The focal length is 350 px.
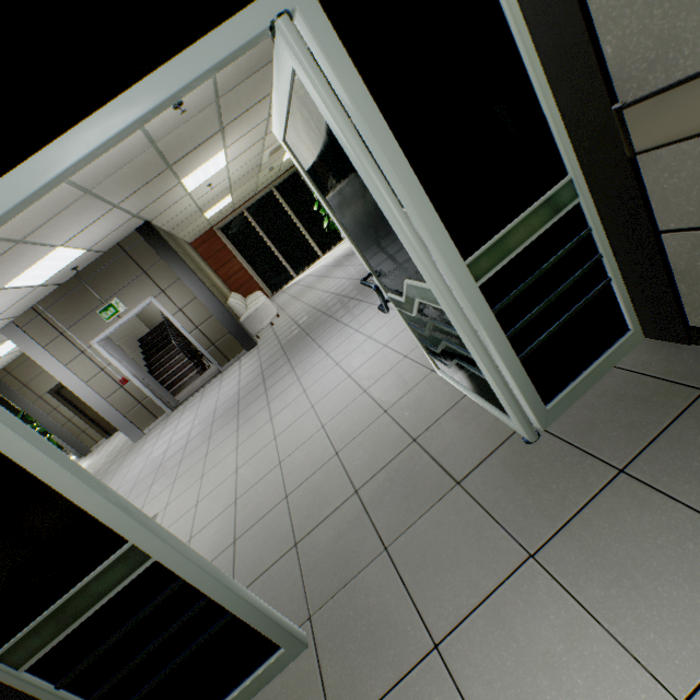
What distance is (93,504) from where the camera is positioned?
4.02ft

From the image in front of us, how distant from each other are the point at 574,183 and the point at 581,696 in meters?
1.83

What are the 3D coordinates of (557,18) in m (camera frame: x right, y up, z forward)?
(0.72, 1.15, 1.21)

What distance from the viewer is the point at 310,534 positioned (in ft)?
7.24

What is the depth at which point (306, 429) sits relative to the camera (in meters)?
3.34

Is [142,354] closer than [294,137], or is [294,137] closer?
[294,137]

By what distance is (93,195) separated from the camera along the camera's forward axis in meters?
4.52

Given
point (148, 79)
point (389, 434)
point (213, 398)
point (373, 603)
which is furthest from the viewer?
point (213, 398)

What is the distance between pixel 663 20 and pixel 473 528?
1.91 m

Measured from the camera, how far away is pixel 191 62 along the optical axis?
1039 mm

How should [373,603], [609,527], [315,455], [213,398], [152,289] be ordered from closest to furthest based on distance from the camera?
[609,527] → [373,603] → [315,455] → [213,398] → [152,289]

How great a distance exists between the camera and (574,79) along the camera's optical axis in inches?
50.9

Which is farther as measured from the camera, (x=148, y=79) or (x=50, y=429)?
(x=50, y=429)

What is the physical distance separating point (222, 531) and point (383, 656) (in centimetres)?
187

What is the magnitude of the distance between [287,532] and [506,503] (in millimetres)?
1467

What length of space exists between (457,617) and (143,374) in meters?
8.32

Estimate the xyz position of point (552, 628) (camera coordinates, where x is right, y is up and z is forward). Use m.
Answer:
(0.68, -0.93, 1.17)

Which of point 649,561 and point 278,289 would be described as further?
point 278,289

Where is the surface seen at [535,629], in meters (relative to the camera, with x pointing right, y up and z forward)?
(0.63, -0.95, 1.19)

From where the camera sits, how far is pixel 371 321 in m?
4.62

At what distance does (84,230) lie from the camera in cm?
527

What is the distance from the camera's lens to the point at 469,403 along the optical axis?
2.26 metres

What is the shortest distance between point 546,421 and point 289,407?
9.31ft
